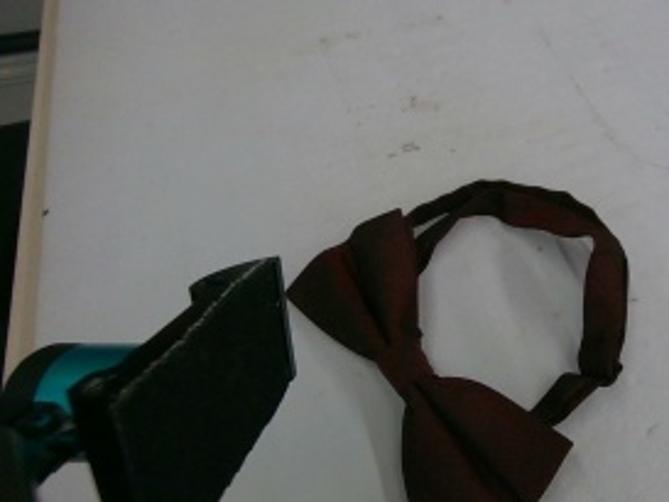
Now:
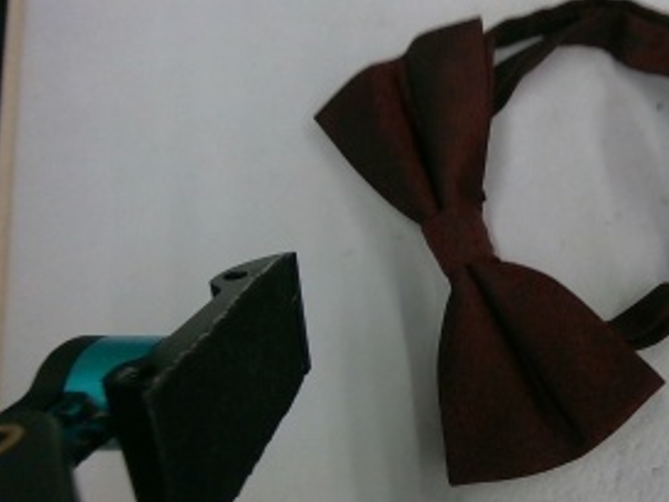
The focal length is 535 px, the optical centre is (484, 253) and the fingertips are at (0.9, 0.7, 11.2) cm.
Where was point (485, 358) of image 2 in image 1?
[438, 451]
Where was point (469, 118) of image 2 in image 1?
[401, 278]
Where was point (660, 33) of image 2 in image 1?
[528, 200]
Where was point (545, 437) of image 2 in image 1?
out of view
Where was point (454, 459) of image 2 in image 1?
out of view
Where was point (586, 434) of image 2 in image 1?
[524, 499]
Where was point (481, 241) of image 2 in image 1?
[422, 364]
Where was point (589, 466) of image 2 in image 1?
out of view
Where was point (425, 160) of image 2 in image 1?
[372, 312]
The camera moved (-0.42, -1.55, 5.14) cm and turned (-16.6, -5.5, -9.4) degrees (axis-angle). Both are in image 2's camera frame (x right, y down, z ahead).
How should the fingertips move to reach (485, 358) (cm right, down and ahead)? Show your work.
Match in image 1: (438, 451)
Lens distortion: small
With the camera's turn undone = (438, 451) rotated by (16.6, 5.5, 9.4) degrees = (473, 282)
Parallax in y = 282 − 358 = -76 px
Pixels from centre = 282 − 253 = 29 px
Depth = (focal length × move down − pixels from centre × move ahead) / parallax = (535 × (-1.55) − 29 × 5.14) / (-76) = (-829.25 − 149.06) / (-76) = -978.31 / (-76) = 12.9 cm
Right of the camera = (x − centre x) × depth / focal length = (485 − 484) × 12.9 / 535 = 0.0 cm
Down from the camera = (y − centre y) × depth / focal length = (358 − 253) × 12.9 / 535 = 2.5 cm
Offset = (right, down, depth) − fingertips = (0.0, 2.5, 12.9) − (0.9, 0.7, 11.2) = (-0.9, 1.8, 1.7) cm
Between the fingers? no
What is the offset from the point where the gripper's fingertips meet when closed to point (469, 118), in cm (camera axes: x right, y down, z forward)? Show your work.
Match in image 1: (401, 278)
Lens distortion: small
With the camera's turn undone = (401, 278) rotated by (16.6, 5.5, 9.4) degrees = (461, 111)
Parallax in x = 461 − 469 = -8 px, too small to triangulate
Estimated depth ≈ 14.7 cm
Right of the camera = (x − centre x) × depth / focal length = (469 − 484) × 14.7 / 535 = -0.4 cm
Down from the camera = (y − centre y) × depth / focal length = (118 − 253) × 14.7 / 535 = -3.7 cm
Offset = (right, down, depth) − fingertips = (-0.4, -3.7, 14.7) − (0.9, 0.7, 11.2) = (-1.3, -4.4, 3.5) cm
Between the fingers? no
